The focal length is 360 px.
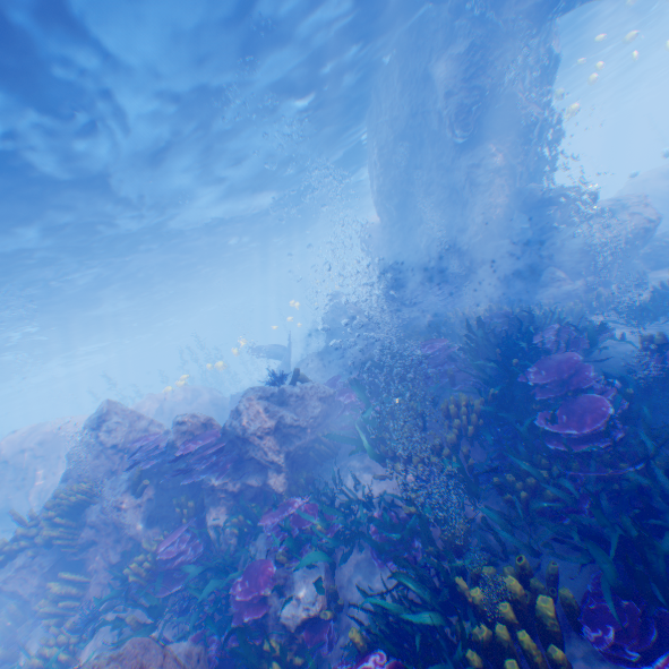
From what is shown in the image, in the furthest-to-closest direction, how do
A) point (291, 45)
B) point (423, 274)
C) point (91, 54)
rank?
point (423, 274) > point (291, 45) > point (91, 54)

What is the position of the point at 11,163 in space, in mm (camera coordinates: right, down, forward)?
(-10089, -5350, 11237)

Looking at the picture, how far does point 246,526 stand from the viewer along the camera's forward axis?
26.1 feet

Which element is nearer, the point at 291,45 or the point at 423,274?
the point at 291,45

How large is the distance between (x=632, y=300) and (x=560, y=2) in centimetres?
988

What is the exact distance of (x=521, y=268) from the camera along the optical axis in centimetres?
1514

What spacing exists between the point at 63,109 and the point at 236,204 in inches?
487

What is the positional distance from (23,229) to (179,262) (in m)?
13.3

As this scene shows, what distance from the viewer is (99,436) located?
412 inches

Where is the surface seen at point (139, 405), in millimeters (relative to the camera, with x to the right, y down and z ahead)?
(-10423, 3810, 19374)

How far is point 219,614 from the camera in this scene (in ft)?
22.3

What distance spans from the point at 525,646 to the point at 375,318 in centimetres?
1646

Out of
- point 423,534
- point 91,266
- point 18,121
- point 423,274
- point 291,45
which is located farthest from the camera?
point 91,266

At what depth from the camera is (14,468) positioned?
638 inches

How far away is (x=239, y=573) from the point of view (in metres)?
6.47

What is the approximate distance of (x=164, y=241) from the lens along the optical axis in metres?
22.8

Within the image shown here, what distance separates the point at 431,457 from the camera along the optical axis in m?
6.60

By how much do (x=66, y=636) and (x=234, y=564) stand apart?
12.7 feet

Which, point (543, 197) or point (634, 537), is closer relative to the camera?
point (634, 537)

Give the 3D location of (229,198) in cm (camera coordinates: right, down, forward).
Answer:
(-617, -797, 2113)

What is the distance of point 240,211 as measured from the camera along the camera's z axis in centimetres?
2380

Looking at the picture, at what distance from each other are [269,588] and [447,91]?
619 inches

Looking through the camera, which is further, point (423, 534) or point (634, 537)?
point (423, 534)
